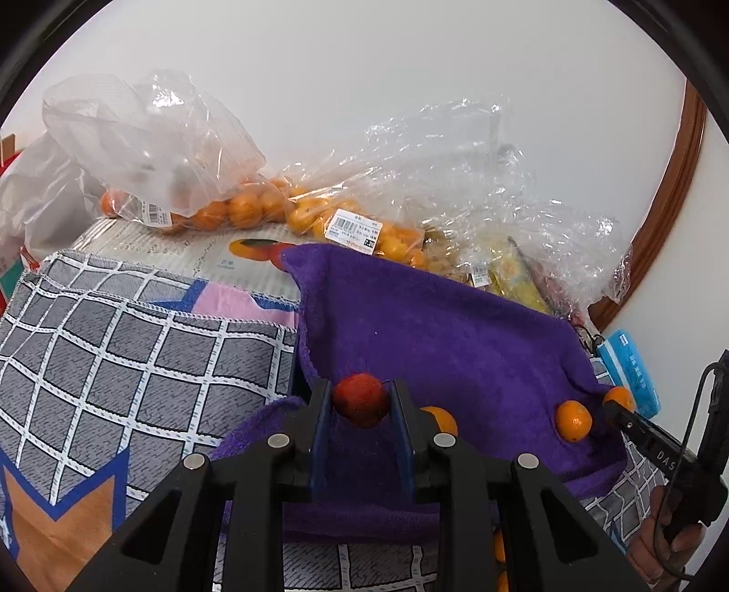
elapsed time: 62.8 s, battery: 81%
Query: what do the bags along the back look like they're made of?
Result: they look like thin, clear plastic.
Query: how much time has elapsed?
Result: 62.8 seconds
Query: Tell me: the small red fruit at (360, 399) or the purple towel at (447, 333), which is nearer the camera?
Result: The small red fruit.
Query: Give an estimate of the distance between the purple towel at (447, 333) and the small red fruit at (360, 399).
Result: Around 16.6 cm.
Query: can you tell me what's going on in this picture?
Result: a black gripper is holding a round reddish fruit over a purple cloth, with a few orange fruits around, bags of more fruit behind, and a hand with another gripper at the right.
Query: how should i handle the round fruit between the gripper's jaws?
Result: hold it gently with just enough force to keep it from slipping, so it doesn't get squashed.
